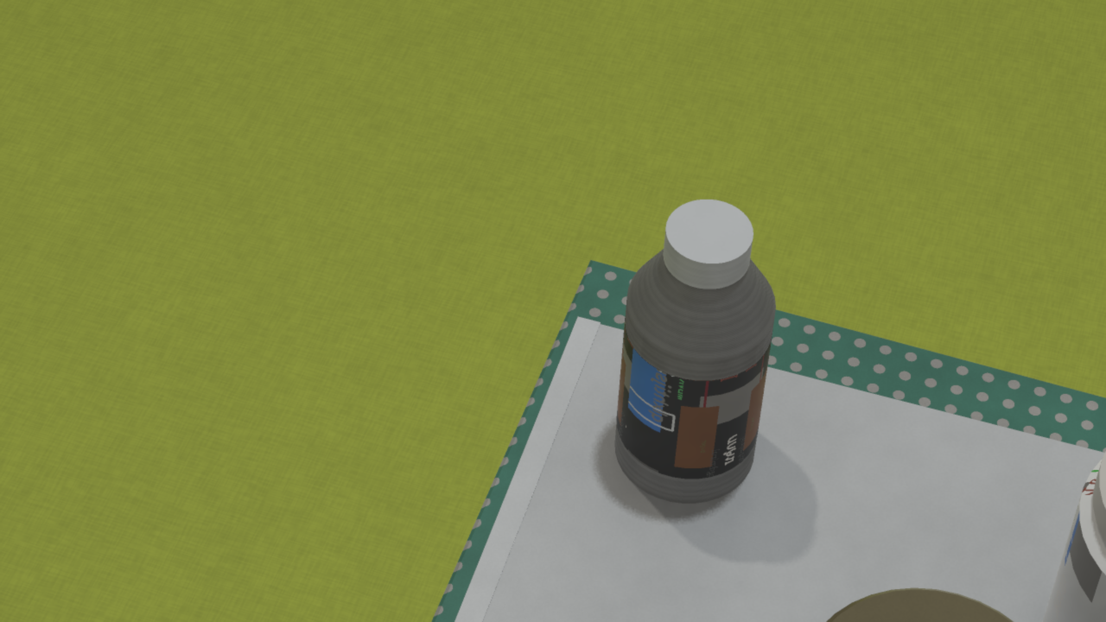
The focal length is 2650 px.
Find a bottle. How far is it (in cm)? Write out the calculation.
Position in the image: (695, 358)
Opposite edges: (623, 341), (767, 361)
Apparent size = √((767 - 623)² + (361 - 341)²) = 145 px
True size ≈ 5.1 cm
Depth = focal length · true size / apparent size = 2650 · 5.1 / 145 = 93.2 cm
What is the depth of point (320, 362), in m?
2.249
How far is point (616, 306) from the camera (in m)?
1.403
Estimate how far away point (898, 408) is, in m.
1.010
